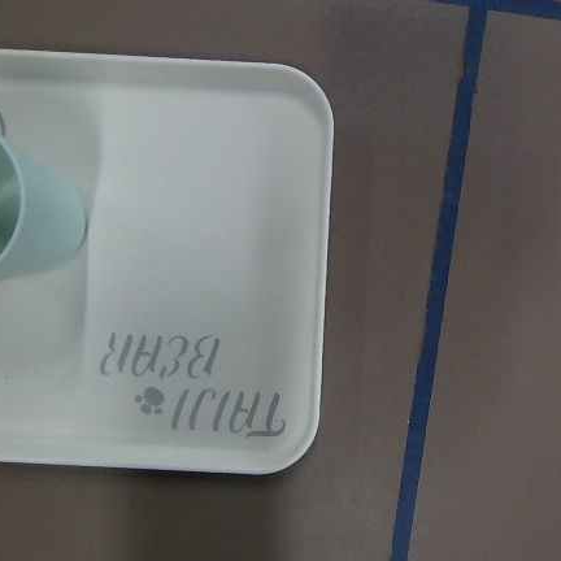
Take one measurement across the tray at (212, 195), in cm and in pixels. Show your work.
True size ~ 22.9 cm
Edge pixels: (123, 468), (144, 57)
Apparent size = sqrt((144 - 123)**2 + (468 - 57)**2) = 412 px
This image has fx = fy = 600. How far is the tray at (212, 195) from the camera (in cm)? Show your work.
Distance from the camera = focal length * true size / apparent size = 600 * 22.9 / 412 = 33.3 cm
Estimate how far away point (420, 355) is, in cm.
34.4
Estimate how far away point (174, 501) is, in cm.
34.3
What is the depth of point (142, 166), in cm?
33.6
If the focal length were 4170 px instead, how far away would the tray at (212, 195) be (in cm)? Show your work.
Distance from the camera = focal length * true size / apparent size = 4170 * 22.9 / 412 = 231.8 cm
